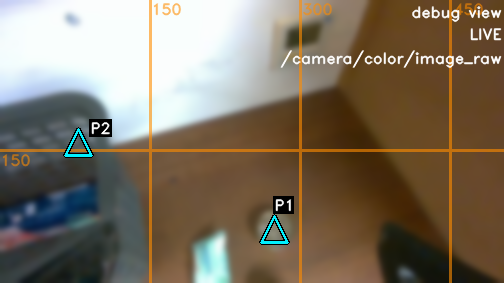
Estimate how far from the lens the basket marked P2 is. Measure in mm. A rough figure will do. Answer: 440 mm
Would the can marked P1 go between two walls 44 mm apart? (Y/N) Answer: N
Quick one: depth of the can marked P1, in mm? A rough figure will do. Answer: 523 mm
